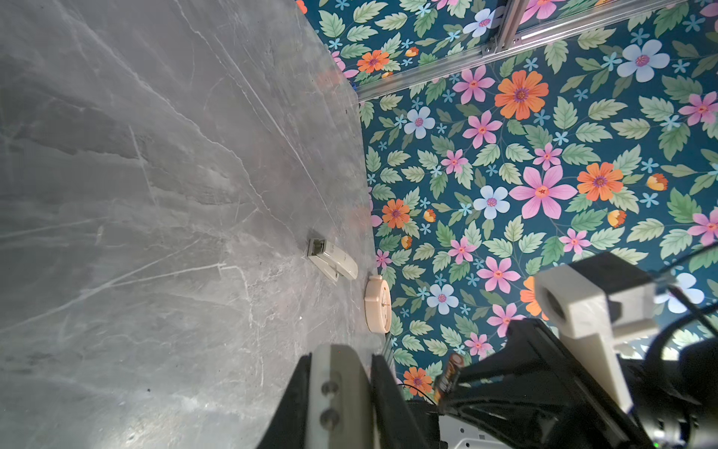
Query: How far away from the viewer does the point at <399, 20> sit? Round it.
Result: The depth is 22 in.
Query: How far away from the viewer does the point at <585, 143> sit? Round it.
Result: The depth is 24 in.
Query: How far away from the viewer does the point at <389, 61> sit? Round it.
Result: The depth is 27 in.
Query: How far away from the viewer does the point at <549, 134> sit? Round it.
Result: The depth is 25 in.
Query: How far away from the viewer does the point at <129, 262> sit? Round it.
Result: The depth is 6 in.
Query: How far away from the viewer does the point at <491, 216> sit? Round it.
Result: The depth is 28 in.
